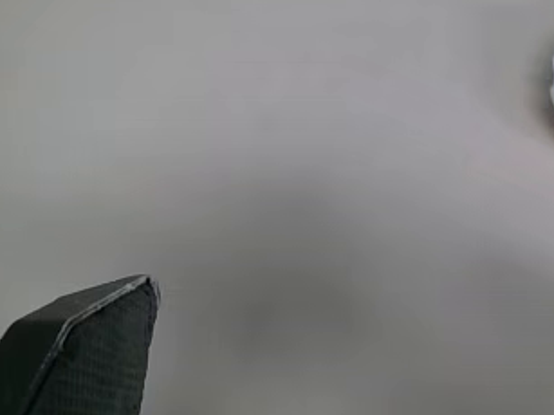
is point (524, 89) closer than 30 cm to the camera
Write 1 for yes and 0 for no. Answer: 1
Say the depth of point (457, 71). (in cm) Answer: It's about 21.9 cm away.
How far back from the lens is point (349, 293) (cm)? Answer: Roughly 17.0 cm from the viewpoint.
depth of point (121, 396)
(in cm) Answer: 8.7 cm, roughly.
